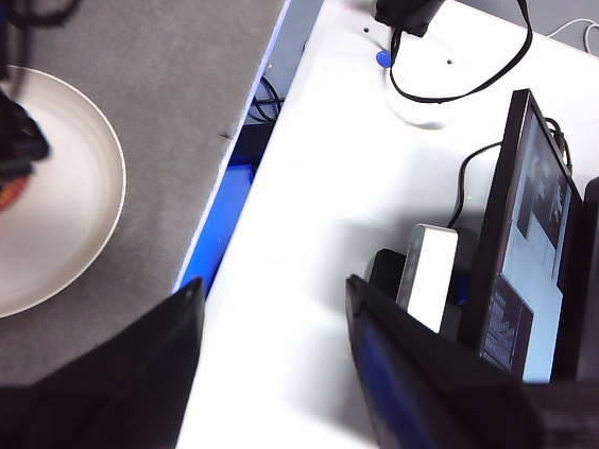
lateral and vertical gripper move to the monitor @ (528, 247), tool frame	right by 6.9 inches, down by 3.1 inches
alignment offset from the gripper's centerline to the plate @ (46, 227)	left by 6.9 inches, down by 3.2 inches
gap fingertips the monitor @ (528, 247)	10.5 inches
